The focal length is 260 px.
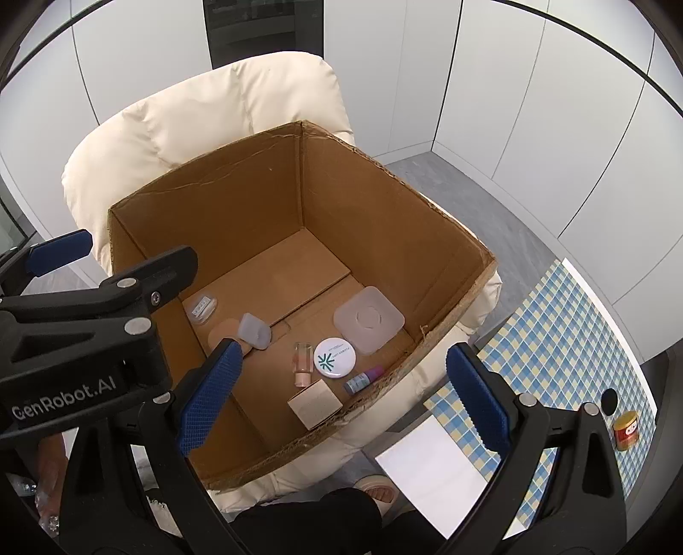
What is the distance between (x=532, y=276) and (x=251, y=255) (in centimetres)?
112.2

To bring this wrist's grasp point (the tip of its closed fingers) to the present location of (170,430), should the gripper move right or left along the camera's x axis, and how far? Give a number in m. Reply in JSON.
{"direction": "left", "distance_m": 0.049}

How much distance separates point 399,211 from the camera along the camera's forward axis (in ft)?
0.880

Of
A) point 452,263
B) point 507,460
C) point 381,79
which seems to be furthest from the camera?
point 381,79

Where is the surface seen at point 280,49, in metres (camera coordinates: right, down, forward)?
(-0.195, -0.687, 0.590)

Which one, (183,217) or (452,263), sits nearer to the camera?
(452,263)

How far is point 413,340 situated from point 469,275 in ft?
0.587

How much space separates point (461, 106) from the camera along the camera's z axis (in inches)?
42.65

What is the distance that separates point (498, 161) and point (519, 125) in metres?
0.243

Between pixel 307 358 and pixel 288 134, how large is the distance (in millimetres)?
301

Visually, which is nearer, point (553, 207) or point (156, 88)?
point (156, 88)

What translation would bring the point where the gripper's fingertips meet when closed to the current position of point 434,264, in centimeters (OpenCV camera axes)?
(9.5, -4.3, 13.6)

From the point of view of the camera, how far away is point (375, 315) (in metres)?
0.367

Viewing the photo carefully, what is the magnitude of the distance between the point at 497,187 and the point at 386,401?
1.288 m

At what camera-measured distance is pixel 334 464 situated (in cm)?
29.3

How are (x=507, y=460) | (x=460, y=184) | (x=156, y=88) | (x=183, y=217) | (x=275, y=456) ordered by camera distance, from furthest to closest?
(x=460, y=184) > (x=156, y=88) > (x=183, y=217) > (x=275, y=456) > (x=507, y=460)

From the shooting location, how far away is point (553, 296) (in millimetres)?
374

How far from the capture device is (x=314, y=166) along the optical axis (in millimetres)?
348

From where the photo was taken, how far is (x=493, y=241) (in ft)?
3.424

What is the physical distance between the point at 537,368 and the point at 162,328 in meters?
0.506

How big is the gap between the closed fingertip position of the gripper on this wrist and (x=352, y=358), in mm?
230

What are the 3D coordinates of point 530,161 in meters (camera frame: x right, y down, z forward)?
(0.878, -0.508, 0.923)

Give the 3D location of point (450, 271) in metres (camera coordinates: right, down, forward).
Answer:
(0.109, 0.001, 0.251)

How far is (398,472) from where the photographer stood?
0.240 meters

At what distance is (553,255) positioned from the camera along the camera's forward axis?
1.015 metres

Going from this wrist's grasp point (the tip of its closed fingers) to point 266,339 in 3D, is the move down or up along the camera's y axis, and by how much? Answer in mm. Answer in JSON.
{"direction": "down", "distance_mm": 61}

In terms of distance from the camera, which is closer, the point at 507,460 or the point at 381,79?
the point at 507,460
